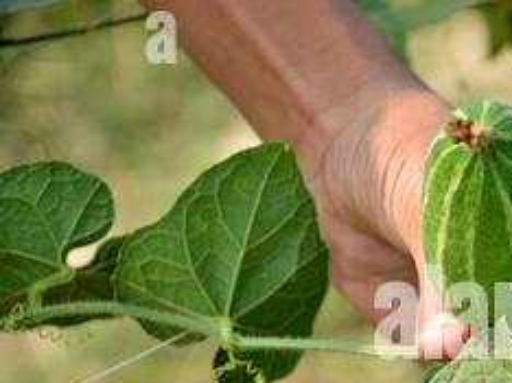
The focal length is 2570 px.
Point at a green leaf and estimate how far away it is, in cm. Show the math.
Position in the image: (235, 259)
Edges: (219, 381), (263, 145)
Apparent span = √((263 − 219)² + (381 − 145)²) = 240 px
Real span ≈ 7.7 cm
Distance from the camera = focal length × real span ÷ apparent span = 2570 × 7.7 ÷ 240 = 82.5 cm
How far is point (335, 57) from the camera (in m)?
0.959
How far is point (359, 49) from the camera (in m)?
0.956
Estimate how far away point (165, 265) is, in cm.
81.8
